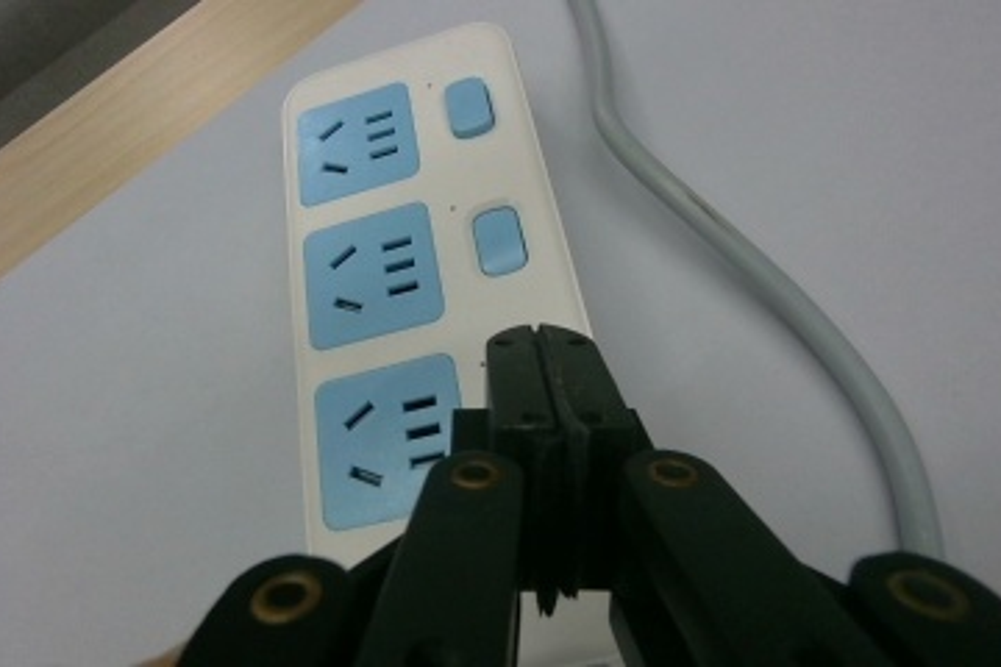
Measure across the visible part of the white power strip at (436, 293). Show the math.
True size ~ 7.0 cm
Endpoints: (294, 302), (577, 285)
Size in the image = sqrt((577 - 294)**2 + (302 - 285)**2) = 284 px
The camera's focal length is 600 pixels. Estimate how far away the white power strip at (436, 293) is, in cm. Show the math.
Depth = focal length * true size / size in the image = 600 * 7.0 / 284 = 14.8 cm
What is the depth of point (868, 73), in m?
0.176
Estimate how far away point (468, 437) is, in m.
0.086
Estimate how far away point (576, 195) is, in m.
0.181
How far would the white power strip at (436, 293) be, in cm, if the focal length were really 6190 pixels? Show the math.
Depth = focal length * true size / size in the image = 6190 * 7.0 / 284 = 152.6 cm
